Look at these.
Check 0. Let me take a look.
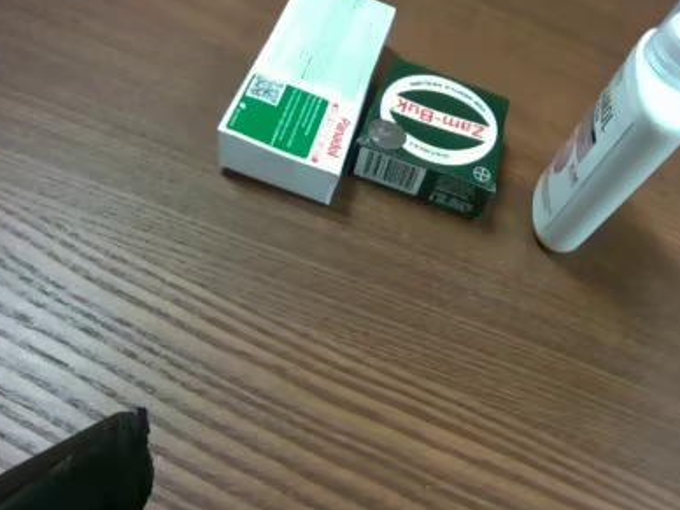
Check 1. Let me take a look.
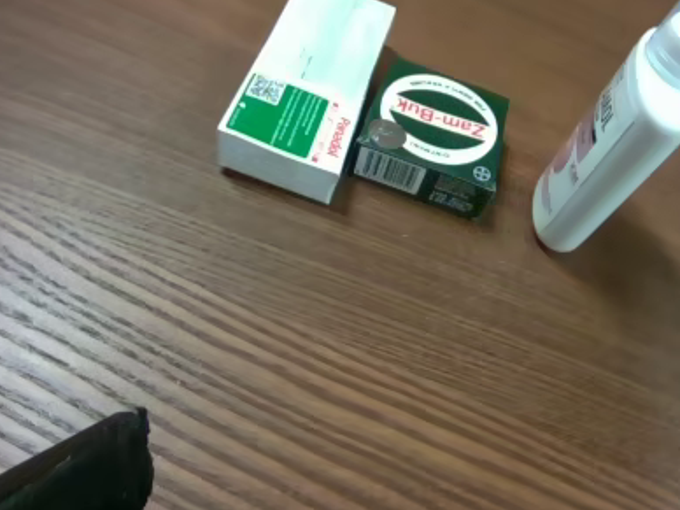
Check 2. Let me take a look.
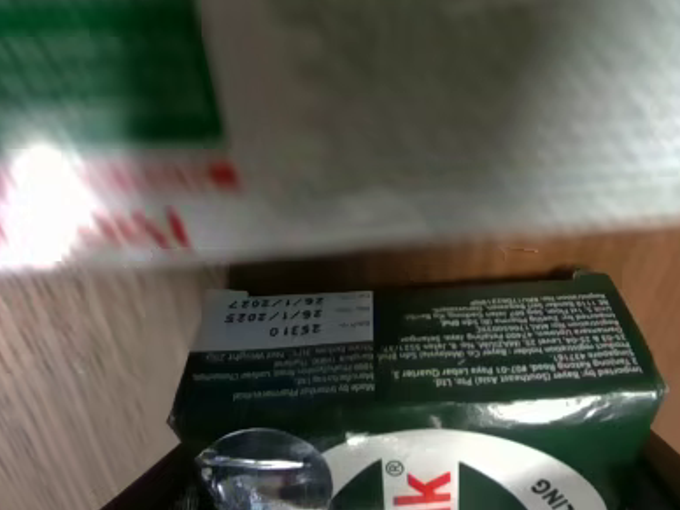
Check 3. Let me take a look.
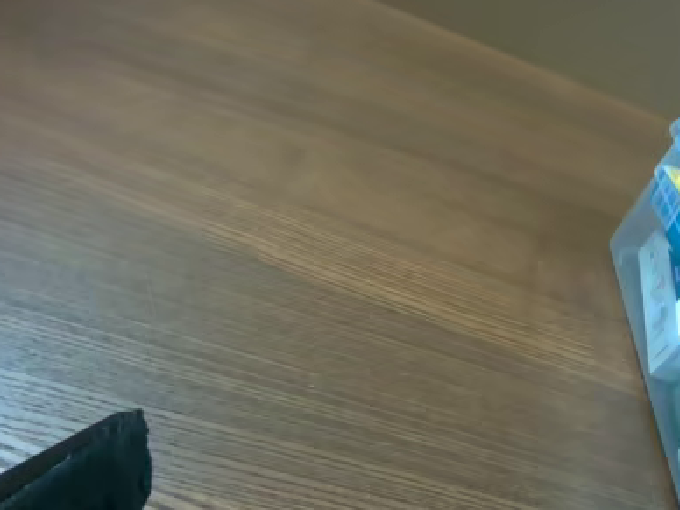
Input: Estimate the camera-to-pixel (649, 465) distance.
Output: roughly 268 mm
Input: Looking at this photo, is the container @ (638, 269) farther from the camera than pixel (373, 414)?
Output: yes
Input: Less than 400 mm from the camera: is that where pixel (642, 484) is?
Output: yes
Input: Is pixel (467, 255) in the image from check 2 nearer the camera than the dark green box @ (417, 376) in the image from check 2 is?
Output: no
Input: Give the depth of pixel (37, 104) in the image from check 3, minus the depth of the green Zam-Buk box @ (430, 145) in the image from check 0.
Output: 103 mm
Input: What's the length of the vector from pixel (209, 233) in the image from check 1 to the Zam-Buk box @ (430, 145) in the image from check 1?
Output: roughly 100 mm
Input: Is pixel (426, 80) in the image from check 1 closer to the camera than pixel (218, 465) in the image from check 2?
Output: no
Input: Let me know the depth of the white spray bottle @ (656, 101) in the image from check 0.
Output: roughly 184 mm
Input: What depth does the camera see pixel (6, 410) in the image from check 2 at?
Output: roughly 109 mm
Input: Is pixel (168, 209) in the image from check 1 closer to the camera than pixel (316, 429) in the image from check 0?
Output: no
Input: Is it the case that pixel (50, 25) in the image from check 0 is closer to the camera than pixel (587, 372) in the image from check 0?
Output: no
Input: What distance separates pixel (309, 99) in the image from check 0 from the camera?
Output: roughly 247 mm
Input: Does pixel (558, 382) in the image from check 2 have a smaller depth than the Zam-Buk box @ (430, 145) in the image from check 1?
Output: yes
